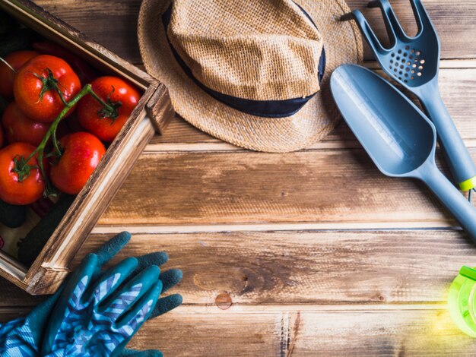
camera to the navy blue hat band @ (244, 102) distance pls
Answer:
The distance between the lens and the navy blue hat band @ (244, 102) is 82.9cm.
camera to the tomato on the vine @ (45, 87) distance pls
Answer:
The distance between the lens and the tomato on the vine @ (45, 87) is 73.8cm.
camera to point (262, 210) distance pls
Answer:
The distance between the lens and point (262, 210) is 87.8cm.
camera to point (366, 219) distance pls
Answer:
The distance between the lens and point (366, 219) is 88.1cm.
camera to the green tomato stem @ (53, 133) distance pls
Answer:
The distance between the lens and the green tomato stem @ (53, 133) is 73.1cm.
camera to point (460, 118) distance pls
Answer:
The distance between the lens and point (460, 118) is 89.2cm.
